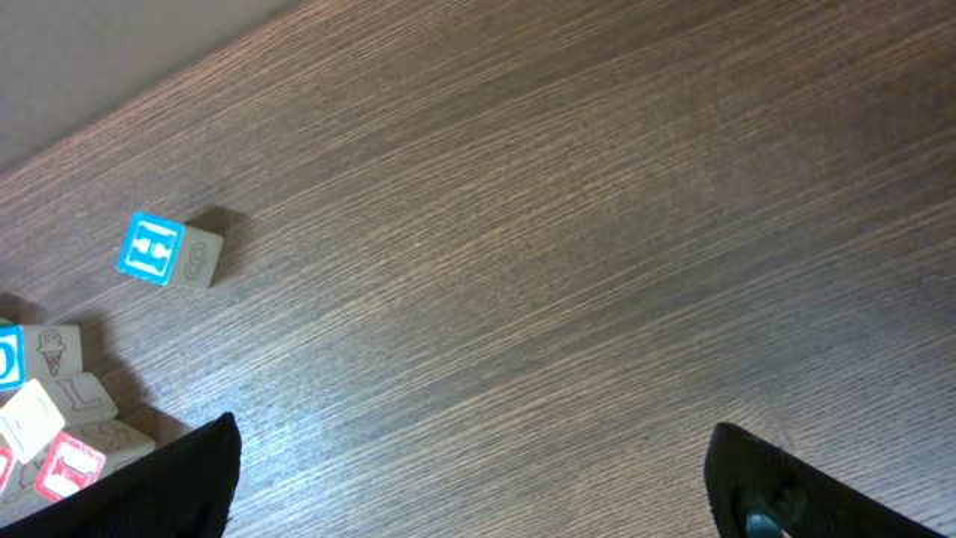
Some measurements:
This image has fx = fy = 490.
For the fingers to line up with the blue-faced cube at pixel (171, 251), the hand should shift 14.4 cm left.
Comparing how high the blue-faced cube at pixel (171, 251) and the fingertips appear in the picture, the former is higher.
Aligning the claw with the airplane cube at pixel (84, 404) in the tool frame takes 19.7 cm left and 9.2 cm down.
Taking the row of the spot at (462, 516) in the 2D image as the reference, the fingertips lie above it.
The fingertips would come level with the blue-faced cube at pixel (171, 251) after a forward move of 13.8 cm.
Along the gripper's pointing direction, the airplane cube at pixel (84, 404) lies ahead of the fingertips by 11.8 cm.
